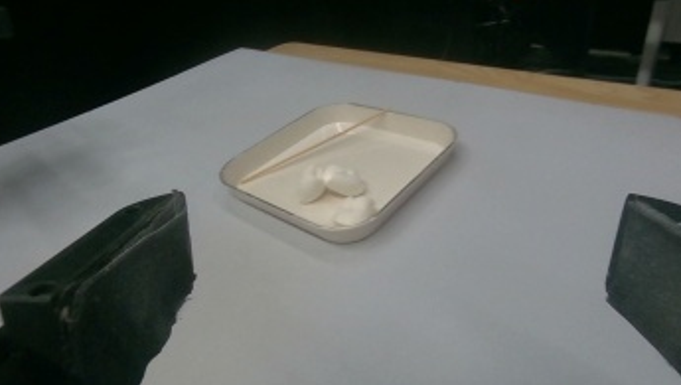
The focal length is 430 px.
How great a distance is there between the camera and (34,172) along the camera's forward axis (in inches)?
17.57

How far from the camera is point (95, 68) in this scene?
73.2 centimetres

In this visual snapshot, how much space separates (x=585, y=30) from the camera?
1.526m

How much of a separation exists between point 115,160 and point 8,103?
1.140 feet

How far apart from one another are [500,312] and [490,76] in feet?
1.200

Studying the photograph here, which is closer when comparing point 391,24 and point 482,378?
point 482,378

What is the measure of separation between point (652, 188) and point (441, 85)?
238 millimetres

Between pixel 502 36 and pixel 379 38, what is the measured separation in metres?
0.611

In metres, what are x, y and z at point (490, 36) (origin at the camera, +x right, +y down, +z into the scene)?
(0.619, -0.643, 1.733)

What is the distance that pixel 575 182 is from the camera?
28.8 centimetres

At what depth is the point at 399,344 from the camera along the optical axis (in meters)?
0.212

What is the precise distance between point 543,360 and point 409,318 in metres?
0.065

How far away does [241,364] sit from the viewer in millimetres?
220

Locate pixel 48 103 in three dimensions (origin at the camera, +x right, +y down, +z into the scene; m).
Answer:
(-0.458, -0.140, 0.682)

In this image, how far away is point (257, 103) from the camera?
50.0 cm

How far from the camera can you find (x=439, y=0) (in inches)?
59.84

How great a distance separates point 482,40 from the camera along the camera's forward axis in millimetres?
1683

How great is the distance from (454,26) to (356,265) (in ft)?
5.021

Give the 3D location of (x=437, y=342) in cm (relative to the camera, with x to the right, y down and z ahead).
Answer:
(4.7, 7.3, 20.9)

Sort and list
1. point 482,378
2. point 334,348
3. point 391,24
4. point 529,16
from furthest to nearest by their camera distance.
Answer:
point 529,16
point 391,24
point 334,348
point 482,378

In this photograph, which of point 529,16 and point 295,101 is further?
point 529,16

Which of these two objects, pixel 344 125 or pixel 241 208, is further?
pixel 344 125

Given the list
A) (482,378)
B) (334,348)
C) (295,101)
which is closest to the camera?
(482,378)
